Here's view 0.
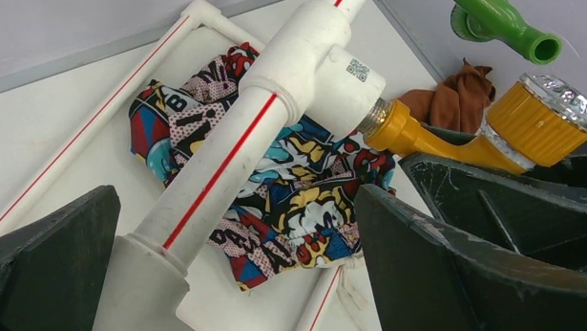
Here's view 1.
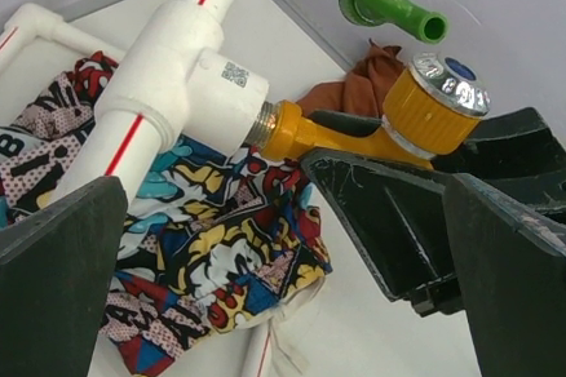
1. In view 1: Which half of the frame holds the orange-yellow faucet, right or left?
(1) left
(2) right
2
